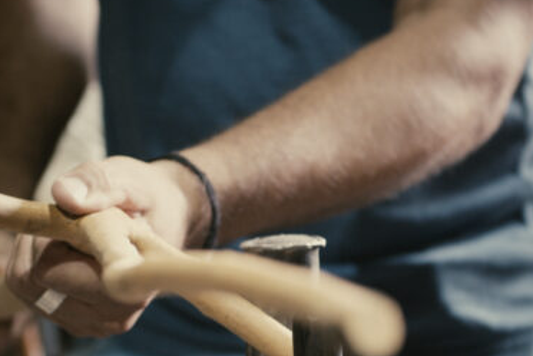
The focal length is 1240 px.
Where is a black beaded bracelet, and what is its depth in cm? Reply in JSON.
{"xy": [208, 194], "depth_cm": 75.2}
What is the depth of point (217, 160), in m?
0.777
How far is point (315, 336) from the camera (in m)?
0.598
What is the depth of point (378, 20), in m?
1.019
